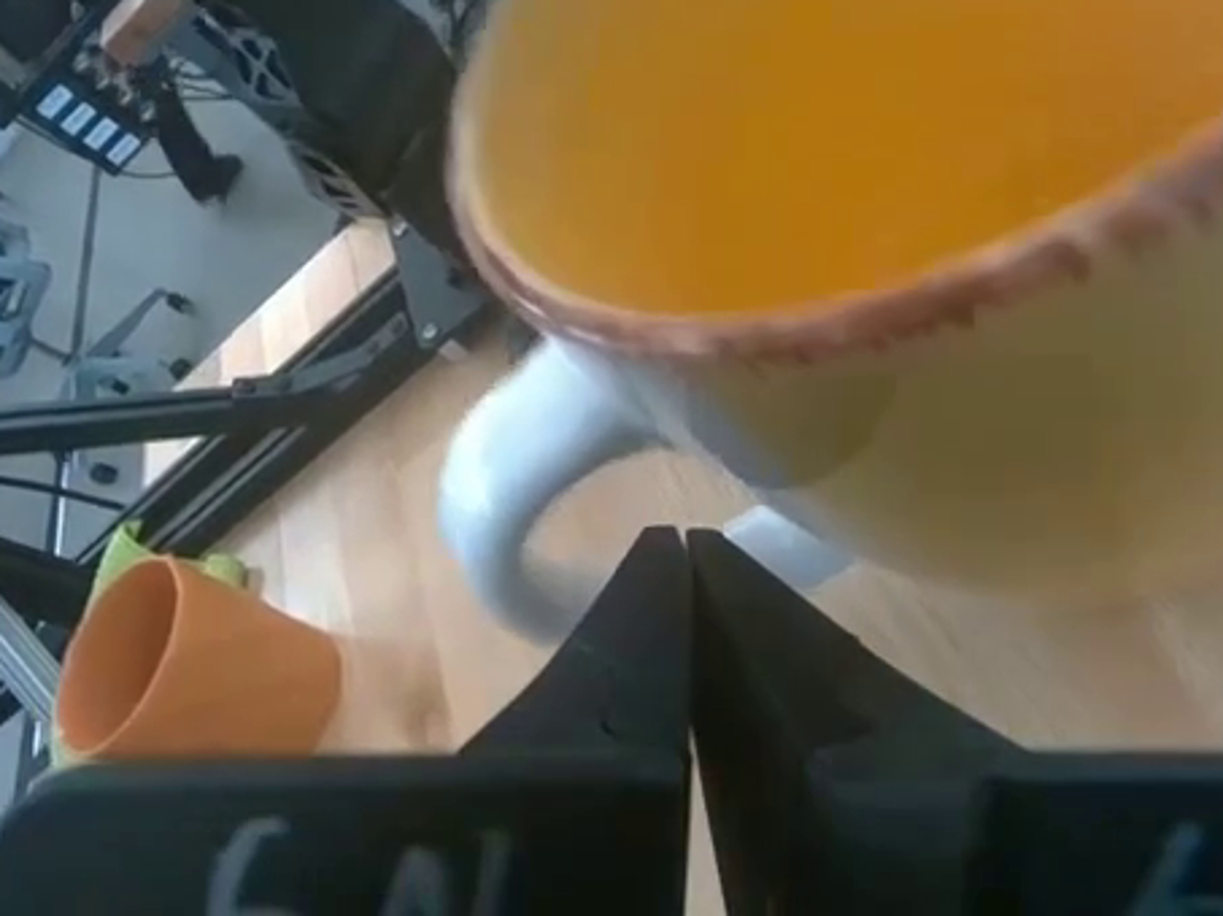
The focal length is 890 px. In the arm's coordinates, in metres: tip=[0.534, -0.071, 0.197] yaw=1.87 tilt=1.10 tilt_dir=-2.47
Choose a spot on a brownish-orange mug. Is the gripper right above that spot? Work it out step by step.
Brownish-orange mug: pixel (198, 674)
Spot straight below the gripper: (1075, 841)
Error right in the image ≈ -0.305 m
Error up in the image ≈ 0.081 m
Image right, in the arm's axes = (cos(yaw), sin(yaw)) = (cos(1.87), sin(1.87)) = (-0.295, 0.956)
Image up, in the arm's axes = (-sin(yaw), cos(yaw)) = (-0.956, -0.295)
Move = error right · image right + error up · image up = -0.305 · (-0.295, 0.956) + 0.081 · (-0.956, -0.295) = (0.013, -0.315) m
New position = tip + move = (0.534, -0.071) + (0.013, -0.315) = (0.547, -0.386) m
Length of the move = √(0.013² + (-0.315)²) = 0.315 m
Lined up (within 0.02 m)? 0.315 ≥ 0.02, so no
